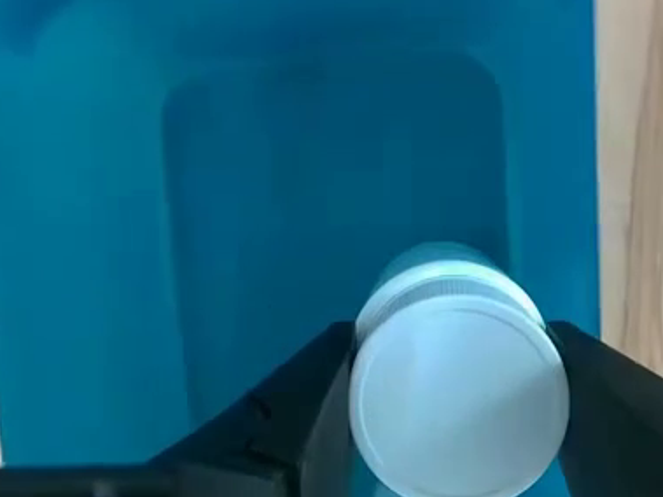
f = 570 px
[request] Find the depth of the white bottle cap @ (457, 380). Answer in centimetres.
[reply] 8.7
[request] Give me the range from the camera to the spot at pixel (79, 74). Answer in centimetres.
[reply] 17.4
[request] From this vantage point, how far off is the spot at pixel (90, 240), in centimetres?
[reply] 18.2
